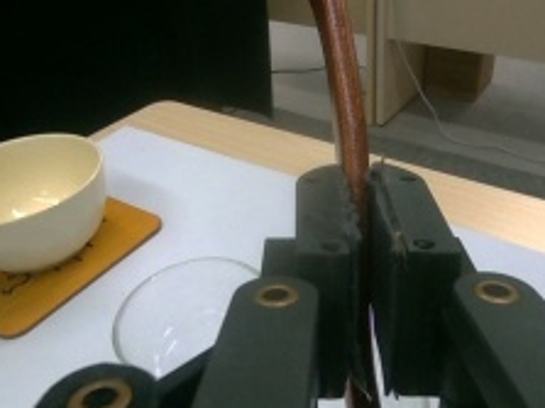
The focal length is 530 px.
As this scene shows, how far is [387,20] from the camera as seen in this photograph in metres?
1.67

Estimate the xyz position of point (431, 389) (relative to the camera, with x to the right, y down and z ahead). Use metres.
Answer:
(0.023, 0.027, 0.078)

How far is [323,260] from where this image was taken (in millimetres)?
75

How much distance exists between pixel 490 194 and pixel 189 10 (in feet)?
4.23

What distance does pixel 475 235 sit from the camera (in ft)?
1.27

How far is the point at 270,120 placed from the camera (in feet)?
6.59

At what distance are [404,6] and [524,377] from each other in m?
1.73

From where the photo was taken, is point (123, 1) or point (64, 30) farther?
point (123, 1)

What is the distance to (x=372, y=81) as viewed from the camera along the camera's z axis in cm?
180.9

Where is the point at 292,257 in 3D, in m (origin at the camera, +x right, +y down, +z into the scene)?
(0.003, 0.008, 0.083)

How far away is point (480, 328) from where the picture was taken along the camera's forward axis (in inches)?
2.39

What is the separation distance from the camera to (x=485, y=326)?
0.06 metres

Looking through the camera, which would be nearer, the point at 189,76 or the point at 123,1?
the point at 123,1

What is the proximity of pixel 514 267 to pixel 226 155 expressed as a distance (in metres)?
0.31

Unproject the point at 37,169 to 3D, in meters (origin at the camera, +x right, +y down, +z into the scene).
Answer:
(-0.191, -0.029, 0.447)

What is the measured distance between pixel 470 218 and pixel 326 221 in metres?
0.39

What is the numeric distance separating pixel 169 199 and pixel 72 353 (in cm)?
16.4

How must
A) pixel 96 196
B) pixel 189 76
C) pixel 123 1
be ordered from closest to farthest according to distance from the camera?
pixel 96 196 < pixel 123 1 < pixel 189 76

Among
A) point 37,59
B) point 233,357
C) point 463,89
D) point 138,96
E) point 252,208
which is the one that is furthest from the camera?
point 463,89

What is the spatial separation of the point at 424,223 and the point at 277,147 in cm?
49.0

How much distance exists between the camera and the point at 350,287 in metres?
0.08

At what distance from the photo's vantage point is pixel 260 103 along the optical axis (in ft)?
5.45

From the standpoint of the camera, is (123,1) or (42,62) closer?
(42,62)
